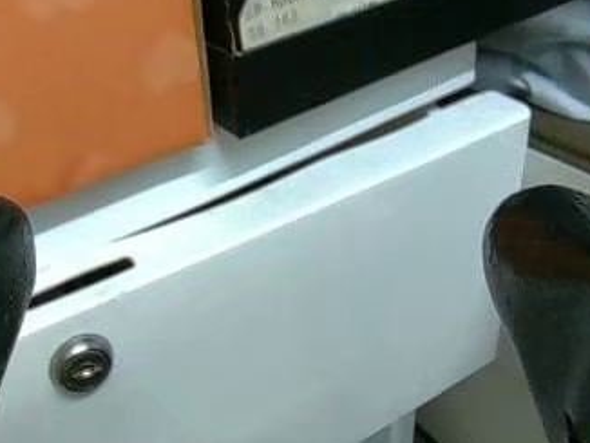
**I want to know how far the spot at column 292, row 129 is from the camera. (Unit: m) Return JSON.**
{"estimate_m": 0.282}

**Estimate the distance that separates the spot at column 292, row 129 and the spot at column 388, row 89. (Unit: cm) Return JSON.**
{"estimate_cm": 5.0}

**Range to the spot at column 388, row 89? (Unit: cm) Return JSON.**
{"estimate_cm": 30.7}

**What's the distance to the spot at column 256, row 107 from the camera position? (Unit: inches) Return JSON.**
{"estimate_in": 9.8}

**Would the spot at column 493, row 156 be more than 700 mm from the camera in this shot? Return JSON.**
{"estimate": false}

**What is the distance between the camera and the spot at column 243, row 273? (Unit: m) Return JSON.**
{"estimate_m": 0.267}

